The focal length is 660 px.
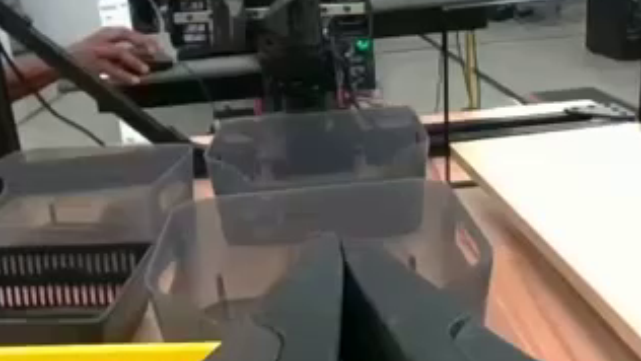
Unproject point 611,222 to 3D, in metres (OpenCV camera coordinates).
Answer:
(0.206, 0.029, 0.480)

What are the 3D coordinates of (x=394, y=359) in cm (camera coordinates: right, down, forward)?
(0.8, 2.0, 7.4)

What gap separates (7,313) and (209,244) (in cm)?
17.8

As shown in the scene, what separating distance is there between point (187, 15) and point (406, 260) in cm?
28.8

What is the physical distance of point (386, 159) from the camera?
1.853 ft

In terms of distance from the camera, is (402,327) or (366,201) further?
(366,201)

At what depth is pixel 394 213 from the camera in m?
0.489

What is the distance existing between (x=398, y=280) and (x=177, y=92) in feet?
3.405

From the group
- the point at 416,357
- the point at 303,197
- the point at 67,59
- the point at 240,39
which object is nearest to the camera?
the point at 416,357

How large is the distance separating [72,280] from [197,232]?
4.69 inches

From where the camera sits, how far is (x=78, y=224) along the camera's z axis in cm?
64.9

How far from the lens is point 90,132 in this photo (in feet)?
2.954

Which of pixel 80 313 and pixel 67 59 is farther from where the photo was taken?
pixel 67 59

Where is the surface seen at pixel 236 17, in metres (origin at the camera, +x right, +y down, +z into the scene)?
(-0.071, -0.137, 0.541)

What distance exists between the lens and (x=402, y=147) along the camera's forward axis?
564mm

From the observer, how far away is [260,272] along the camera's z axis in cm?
49.7

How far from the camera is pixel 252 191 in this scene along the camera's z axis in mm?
527

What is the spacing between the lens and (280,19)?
20.95 inches

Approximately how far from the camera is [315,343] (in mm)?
69

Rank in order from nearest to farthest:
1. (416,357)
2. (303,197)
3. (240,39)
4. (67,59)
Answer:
(416,357) < (303,197) < (240,39) < (67,59)

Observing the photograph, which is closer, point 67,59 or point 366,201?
point 366,201

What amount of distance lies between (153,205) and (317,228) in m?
0.140

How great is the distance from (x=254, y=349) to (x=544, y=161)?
57.8 cm
